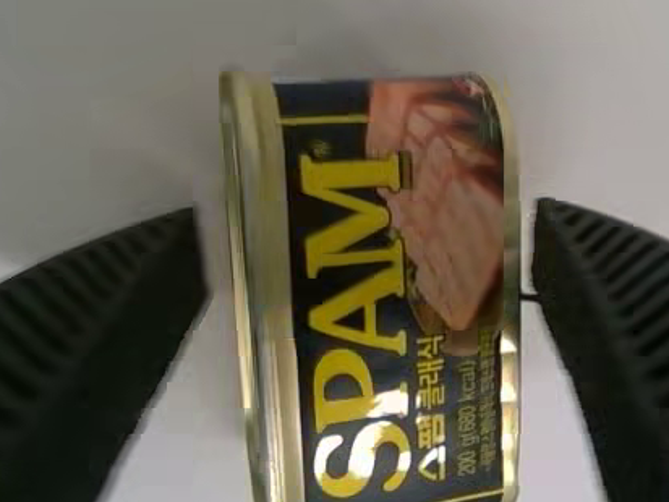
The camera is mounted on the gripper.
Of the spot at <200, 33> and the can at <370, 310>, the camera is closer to the can at <370, 310>.
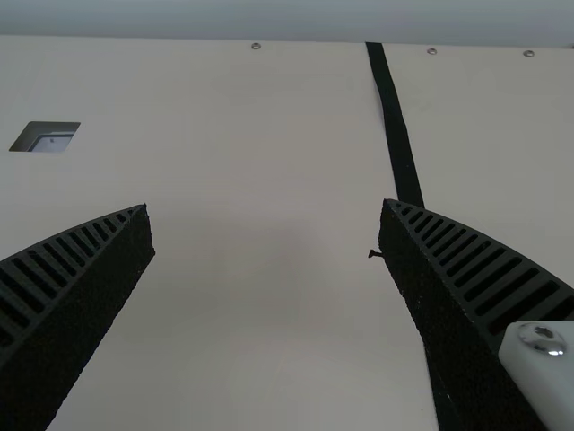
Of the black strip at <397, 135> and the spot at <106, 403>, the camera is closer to the spot at <106, 403>.
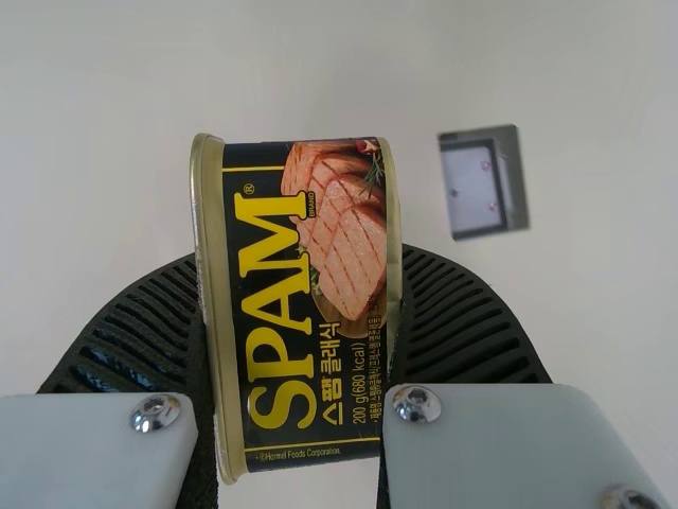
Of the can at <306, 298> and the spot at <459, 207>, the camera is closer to the can at <306, 298>.
